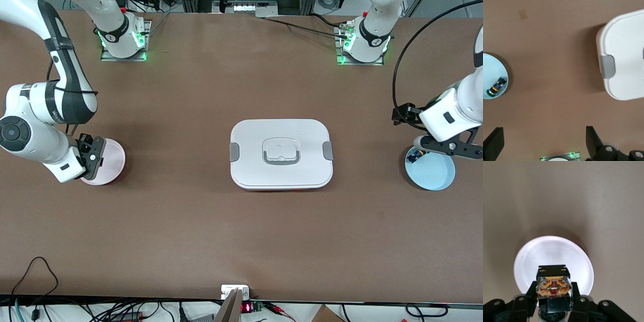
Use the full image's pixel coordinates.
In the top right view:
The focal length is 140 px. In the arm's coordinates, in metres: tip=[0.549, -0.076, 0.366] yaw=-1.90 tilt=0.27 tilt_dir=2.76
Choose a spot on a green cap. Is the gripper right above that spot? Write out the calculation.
Green cap: at (496, 89)
Where the gripper would land: (552, 57)
Error right in the image ≈ -0.209 m
Error up in the image ≈ -0.108 m
Image right, in the arm's axes = (cos(yaw), sin(yaw)) = (cos(-1.90), sin(-1.90)) = (-0.323, -0.946)
Image up, in the arm's axes = (-sin(yaw), cos(yaw)) = (0.946, -0.323)
Move = error right * image right + error up * image up = -0.209 * (-0.323, -0.946) + (-0.108) * (0.946, -0.323) = (-0.035, 0.233) m
Target = tip + move = (0.549, -0.076) + (-0.035, 0.233) = (0.514, 0.157) m
Length of the move = sqrt((-0.035)^2 + 0.233^2) = 0.236 m
Lined up (within 0.02 m)? 0.236 >= 0.02, so no
